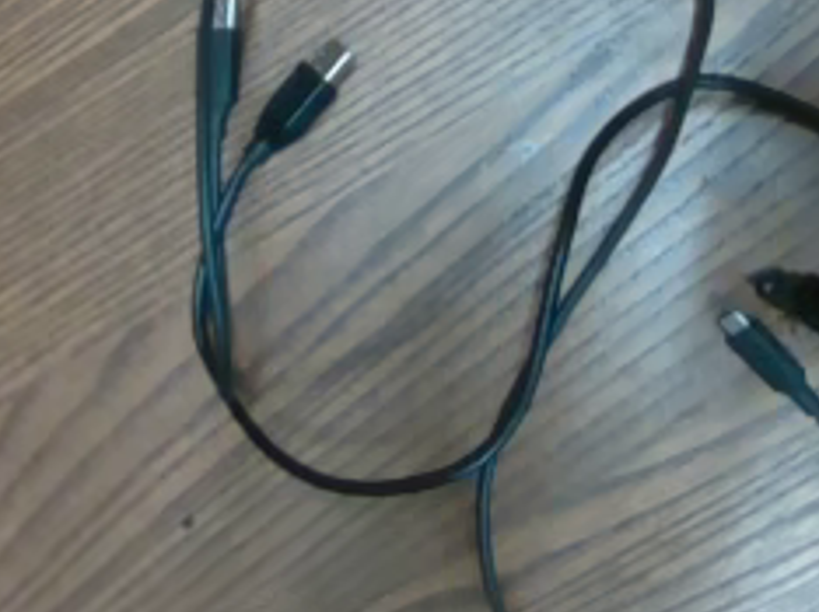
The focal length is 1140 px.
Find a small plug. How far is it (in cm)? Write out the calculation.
Pixel: (302, 96)
Endpoints: (266, 144), (344, 45)
Span in pixels = √((344 - 266)² + (144 - 45)²) = 126 px
Real span ≈ 4.2 cm
Distance = focal length × real span / span in pixels = 1140 × 4.2 / 126 = 38.0 cm
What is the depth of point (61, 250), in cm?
39.2
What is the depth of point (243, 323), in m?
0.38
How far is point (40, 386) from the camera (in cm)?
39.0
